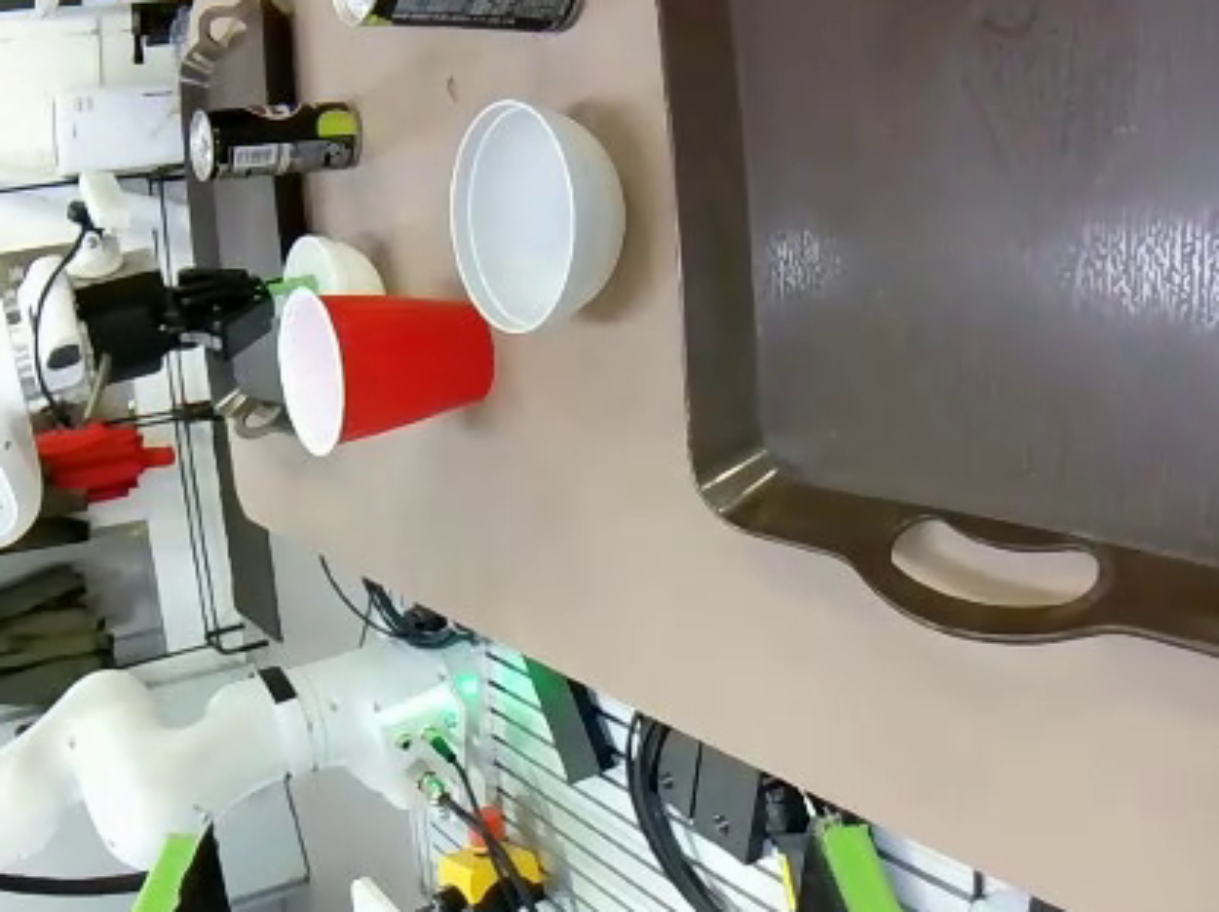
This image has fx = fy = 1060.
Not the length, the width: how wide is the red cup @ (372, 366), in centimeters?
7.7 centimeters
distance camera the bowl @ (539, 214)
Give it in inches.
21.2 inches
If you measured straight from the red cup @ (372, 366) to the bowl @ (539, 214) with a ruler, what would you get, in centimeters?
12.2 centimeters
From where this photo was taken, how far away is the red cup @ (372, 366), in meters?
0.570 meters
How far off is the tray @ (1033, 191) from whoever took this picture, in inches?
11.7 inches
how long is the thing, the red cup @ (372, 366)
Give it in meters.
0.130 meters
